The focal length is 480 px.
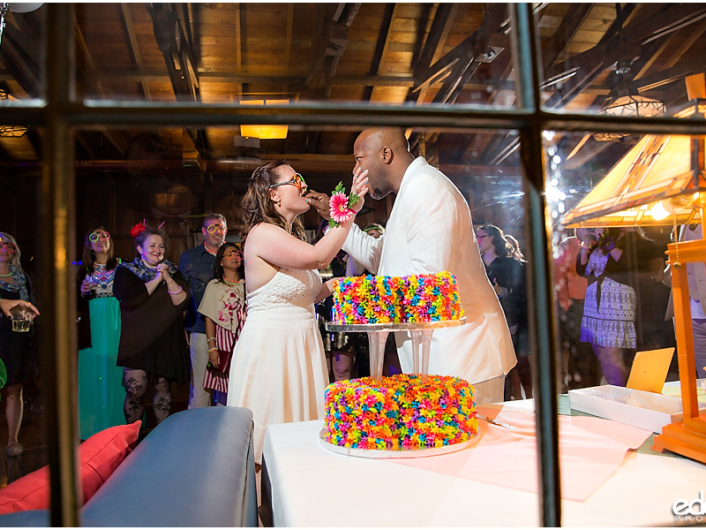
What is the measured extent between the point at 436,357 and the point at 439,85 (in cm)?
199

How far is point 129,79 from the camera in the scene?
2632mm

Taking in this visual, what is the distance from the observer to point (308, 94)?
2830 millimetres

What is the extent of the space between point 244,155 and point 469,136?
1644 mm

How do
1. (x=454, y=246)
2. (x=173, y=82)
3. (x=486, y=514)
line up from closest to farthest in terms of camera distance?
1. (x=486, y=514)
2. (x=454, y=246)
3. (x=173, y=82)

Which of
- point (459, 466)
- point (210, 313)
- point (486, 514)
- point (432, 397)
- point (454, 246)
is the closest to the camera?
point (486, 514)

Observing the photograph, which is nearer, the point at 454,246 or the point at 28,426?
the point at 454,246

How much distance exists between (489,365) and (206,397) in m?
2.02

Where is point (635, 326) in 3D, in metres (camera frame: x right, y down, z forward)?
(1.99, 0.43, 3.33)

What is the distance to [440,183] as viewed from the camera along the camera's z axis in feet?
5.30

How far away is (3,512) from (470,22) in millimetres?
2845

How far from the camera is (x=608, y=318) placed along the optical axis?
335 centimetres

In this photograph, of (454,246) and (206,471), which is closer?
(206,471)

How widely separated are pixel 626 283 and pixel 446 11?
7.12 feet

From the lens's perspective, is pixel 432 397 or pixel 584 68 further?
pixel 584 68

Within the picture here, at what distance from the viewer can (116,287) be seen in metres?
2.98

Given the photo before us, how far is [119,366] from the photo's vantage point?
2.94 meters

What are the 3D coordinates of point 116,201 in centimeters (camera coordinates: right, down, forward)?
(-160, -43, 324)

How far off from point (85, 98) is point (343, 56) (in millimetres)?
2615

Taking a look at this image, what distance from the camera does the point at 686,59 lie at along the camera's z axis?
2323mm

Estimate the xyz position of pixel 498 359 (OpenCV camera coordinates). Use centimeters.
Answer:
(46, 30, 151)

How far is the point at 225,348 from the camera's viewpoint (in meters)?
2.95

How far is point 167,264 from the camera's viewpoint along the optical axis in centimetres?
313
